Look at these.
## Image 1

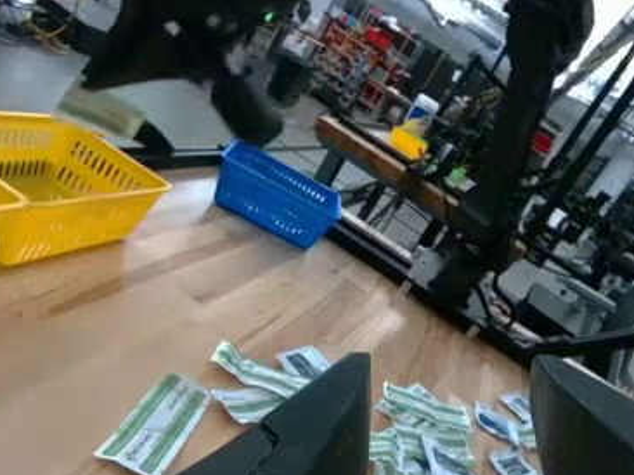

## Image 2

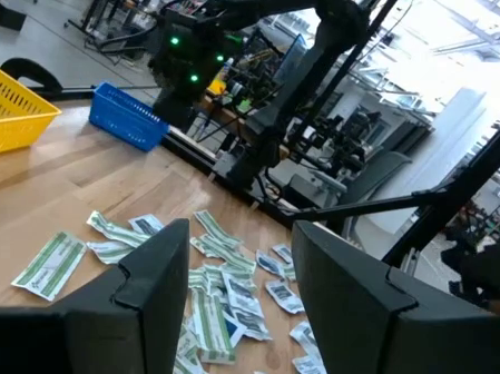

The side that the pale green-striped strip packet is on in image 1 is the left.
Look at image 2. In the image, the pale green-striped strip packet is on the left.
